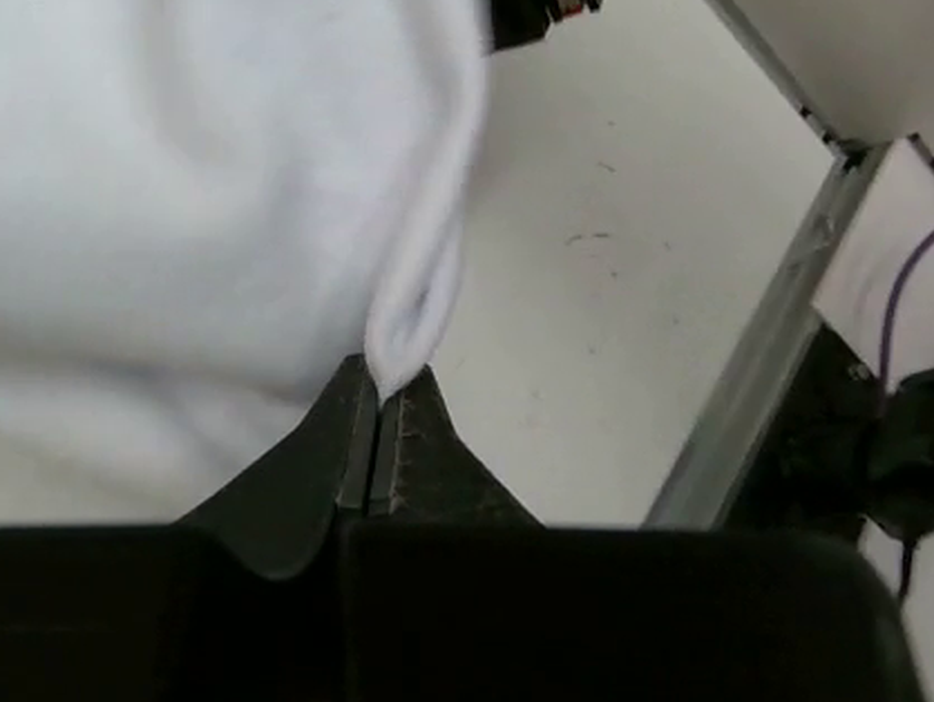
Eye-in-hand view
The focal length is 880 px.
1. Relative to my gripper, is the fabric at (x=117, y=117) on the left or the right?
a. left
b. right
a.
2. Project the fingertip-to-fabric vector onto the approach axis: how long is it?
a. 0.062m
b. 0.038m
a.
